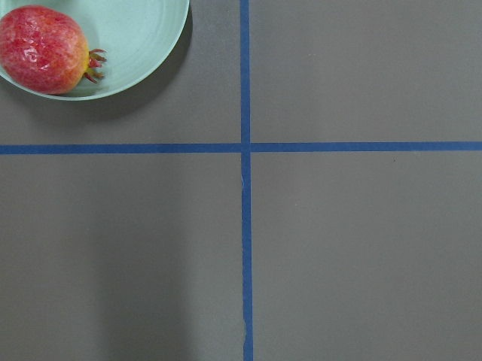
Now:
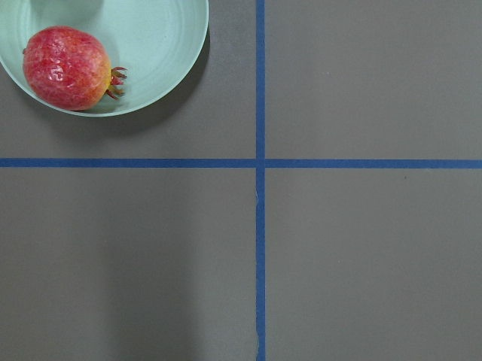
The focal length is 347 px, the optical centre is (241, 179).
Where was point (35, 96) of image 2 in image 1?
[9, 79]
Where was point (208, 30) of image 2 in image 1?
[190, 10]
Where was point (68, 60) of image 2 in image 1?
[42, 40]
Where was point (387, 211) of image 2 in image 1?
[375, 195]
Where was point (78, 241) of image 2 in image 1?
[60, 229]
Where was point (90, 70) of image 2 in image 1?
[65, 51]
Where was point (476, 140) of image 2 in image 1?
[466, 121]
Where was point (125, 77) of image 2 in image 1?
[105, 60]
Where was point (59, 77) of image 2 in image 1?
[33, 58]
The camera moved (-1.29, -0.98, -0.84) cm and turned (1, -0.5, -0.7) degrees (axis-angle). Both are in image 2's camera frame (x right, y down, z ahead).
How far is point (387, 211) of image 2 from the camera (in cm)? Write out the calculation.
Same point in image 1: (375, 195)
Lens distortion: small
Corrected for the turn = (375, 195) rotated by (-1, 0.5, 0.7) degrees = (378, 203)
Parallax in x = 378 - 387 = -9 px, too small to triangulate
Depth by eye ≈ 39.6 cm
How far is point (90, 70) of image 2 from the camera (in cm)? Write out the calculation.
Same point in image 1: (65, 51)
Lens distortion: small
Corrected for the turn = (65, 51) rotated by (-1, 0.5, 0.7) degrees = (71, 56)
Parallax in x = 71 - 90 = -19 px
Pixels from centre = 71 - 241 = -170 px
Depth = (focal length * move right - pixels from centre * move ahead) / parallax = (347 * (-1.29) - (-170) * (-0.84)) / (-19) = (-447.63 - 142.8) / (-19) = -590.43 / (-19) = 31.1 cm
